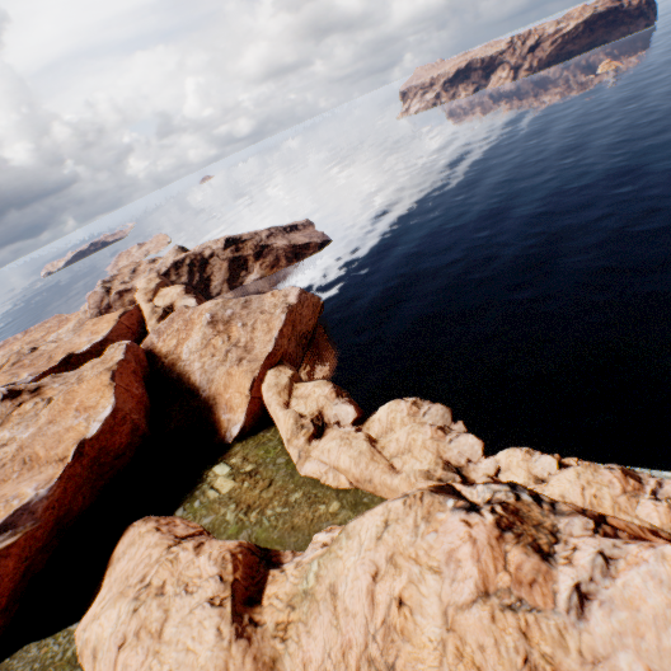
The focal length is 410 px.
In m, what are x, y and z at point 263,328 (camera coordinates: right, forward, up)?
(-9.23, 51.76, 0.94)

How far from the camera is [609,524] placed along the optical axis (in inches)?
832

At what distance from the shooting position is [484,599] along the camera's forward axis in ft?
58.2

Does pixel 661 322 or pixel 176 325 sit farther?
pixel 176 325

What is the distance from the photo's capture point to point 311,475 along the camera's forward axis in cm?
3521

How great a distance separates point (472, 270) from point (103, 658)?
178ft

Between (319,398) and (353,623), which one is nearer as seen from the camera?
(353,623)

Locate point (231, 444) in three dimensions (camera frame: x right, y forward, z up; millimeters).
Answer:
(-10893, 42624, -11344)

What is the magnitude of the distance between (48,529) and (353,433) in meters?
25.1

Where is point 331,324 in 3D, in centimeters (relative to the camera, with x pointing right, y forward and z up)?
(-71, 5917, 162)

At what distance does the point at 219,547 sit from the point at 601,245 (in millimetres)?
53067

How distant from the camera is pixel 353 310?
6004 centimetres

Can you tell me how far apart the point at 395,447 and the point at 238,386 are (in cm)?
2045

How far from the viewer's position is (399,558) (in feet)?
64.1

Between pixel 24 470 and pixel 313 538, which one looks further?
pixel 24 470

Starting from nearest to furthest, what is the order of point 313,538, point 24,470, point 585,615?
point 585,615, point 313,538, point 24,470

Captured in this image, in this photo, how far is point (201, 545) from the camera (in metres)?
26.8

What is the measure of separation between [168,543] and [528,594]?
22859mm

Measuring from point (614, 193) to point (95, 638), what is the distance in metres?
76.1

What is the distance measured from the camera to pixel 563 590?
1748 cm

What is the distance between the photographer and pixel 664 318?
3799 centimetres

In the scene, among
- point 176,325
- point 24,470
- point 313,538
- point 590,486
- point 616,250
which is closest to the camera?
point 590,486

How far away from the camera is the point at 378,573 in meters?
19.6
